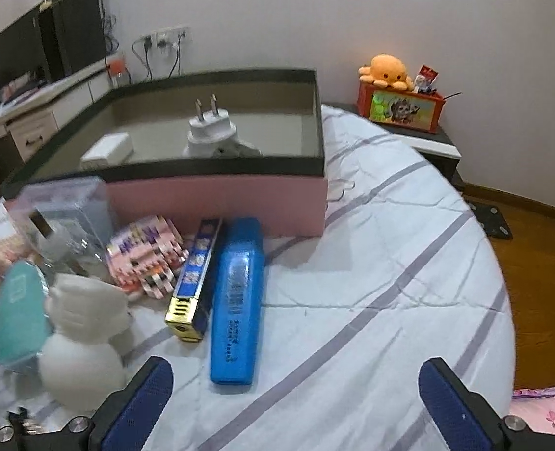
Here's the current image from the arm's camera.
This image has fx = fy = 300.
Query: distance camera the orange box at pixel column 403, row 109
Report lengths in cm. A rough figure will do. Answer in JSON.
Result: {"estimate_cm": 103}
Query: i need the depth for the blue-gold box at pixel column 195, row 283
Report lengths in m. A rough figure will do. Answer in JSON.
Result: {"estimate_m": 0.15}
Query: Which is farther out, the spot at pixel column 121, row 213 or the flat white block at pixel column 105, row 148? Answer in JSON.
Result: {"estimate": "flat white block at pixel column 105, row 148"}
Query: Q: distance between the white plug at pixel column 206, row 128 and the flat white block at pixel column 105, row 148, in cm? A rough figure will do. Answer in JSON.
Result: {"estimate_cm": 14}
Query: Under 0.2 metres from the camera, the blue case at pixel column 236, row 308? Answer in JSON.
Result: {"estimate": true}
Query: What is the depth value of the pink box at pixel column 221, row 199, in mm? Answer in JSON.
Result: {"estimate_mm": 185}
